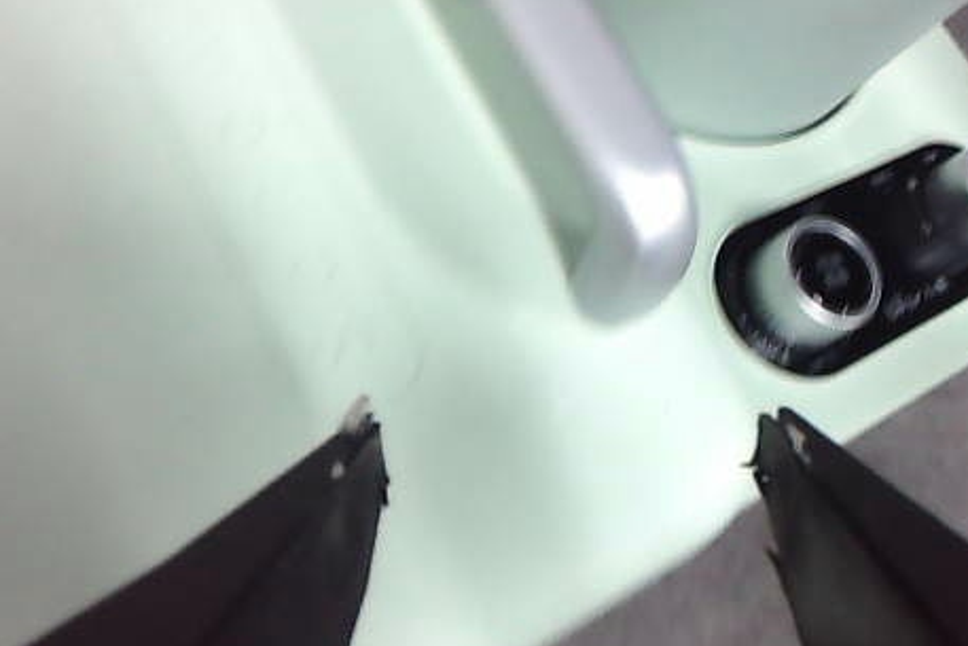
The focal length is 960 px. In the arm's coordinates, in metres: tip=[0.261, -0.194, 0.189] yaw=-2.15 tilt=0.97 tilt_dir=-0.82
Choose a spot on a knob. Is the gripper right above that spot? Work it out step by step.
Knob: at (816, 284)
Going straight down, the gripper lands at: (445, 575)
Offset right in the image ≈ 0.097 m
Offset up in the image ≈ 0.082 m
Image right, in the arm's axes = (cos(yaw), sin(yaw)) = (cos(-2.15), sin(-2.15)) = (-0.547, -0.837)
Image up, in the arm's axes = (-sin(yaw), cos(yaw)) = (0.837, -0.547)
Move = offset right · image right + offset up · image up = 0.097 · (-0.547, -0.837) + 0.082 · (0.837, -0.547) = (0.016, -0.126) m
Goal = tip + move = (0.261, -0.194) + (0.016, -0.126) = (0.277, -0.320) m
Length of the move = √(0.016² + (-0.126)²) = 0.127 m
Lined up (within 0.02 m)? 0.127 ≥ 0.02, so no
